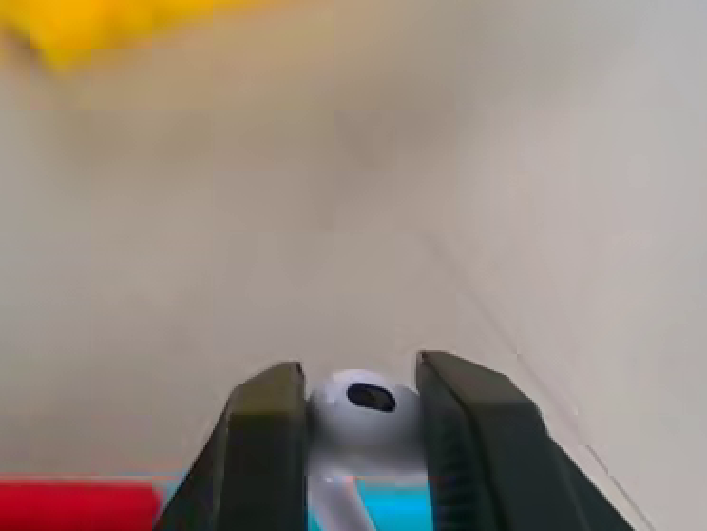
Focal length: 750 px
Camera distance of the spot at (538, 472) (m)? About 0.067 meters.
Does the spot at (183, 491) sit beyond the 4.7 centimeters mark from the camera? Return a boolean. True
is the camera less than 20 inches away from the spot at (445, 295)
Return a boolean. True
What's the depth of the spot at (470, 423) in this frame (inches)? About 2.8 inches.
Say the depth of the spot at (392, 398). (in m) About 0.096 meters.
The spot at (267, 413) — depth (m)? About 0.076 meters.
